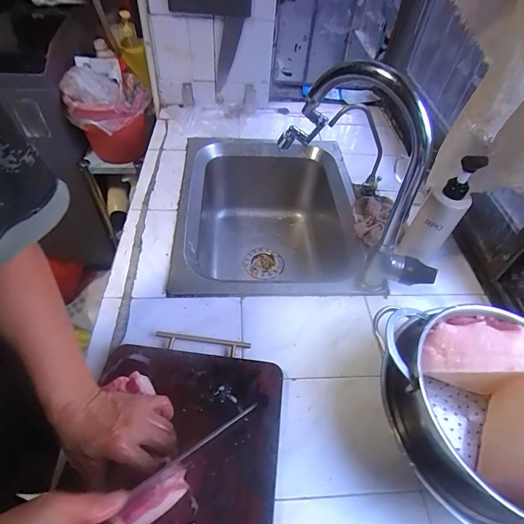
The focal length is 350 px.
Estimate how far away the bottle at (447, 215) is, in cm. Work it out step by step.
Edges: (481, 156), (409, 256)
True size ≈ 22.3 cm
Size in the image = sqrt((481 - 409)^2 + (256 - 156)^2) = 123 px
Depth = focal length * true size / size in the image = 350 * 22.3 / 123 = 63.5 cm
